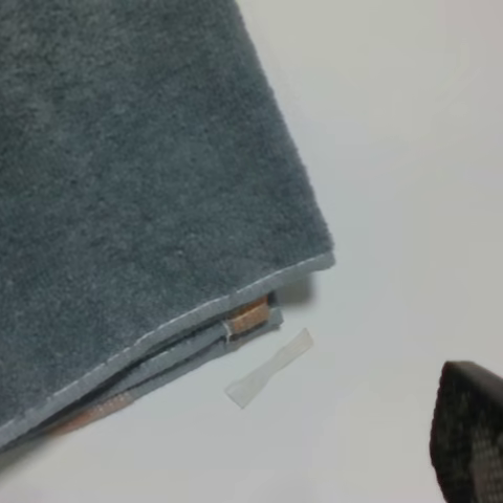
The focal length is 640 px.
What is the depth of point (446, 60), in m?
0.278
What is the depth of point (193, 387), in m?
0.239
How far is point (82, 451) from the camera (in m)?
0.227
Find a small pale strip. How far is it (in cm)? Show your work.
Pixel: (269, 367)
Opposite edges: (233, 400), (307, 331)
Size in the image = sqrt((307 - 233)**2 + (400 - 331)**2) = 101 px
True size ~ 4.1 cm
Depth = focal length * true size / size in the image = 640 * 4.1 / 101 = 26.0 cm
